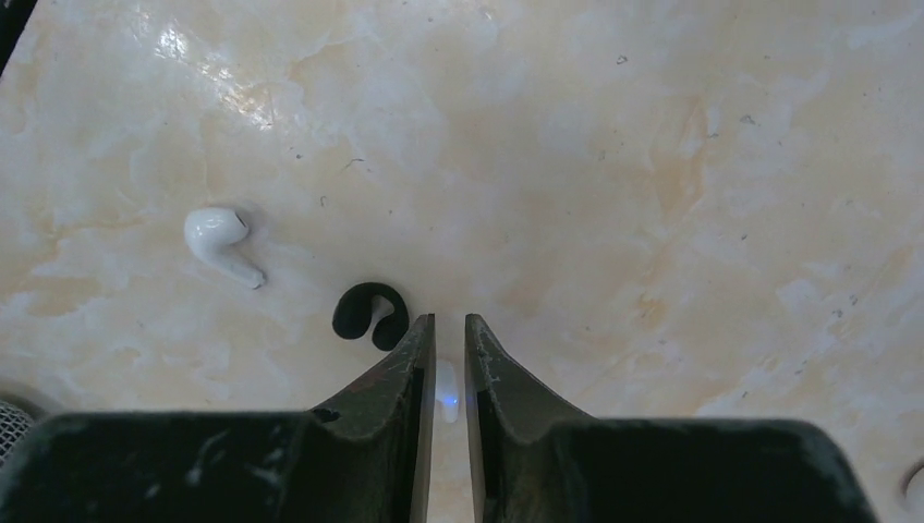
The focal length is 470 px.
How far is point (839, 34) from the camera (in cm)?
13.9
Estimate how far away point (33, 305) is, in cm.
16.8
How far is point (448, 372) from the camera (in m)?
0.18
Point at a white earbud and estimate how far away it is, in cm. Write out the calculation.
Pixel: (216, 228)
Endpoints: (215, 267), (242, 220)
Size in pixels = sqrt((242 - 215)**2 + (267 - 220)**2) = 54 px
True size ~ 1.8 cm
Depth = focal length * true size / size in pixels = 470 * 1.8 / 54 = 15.7 cm
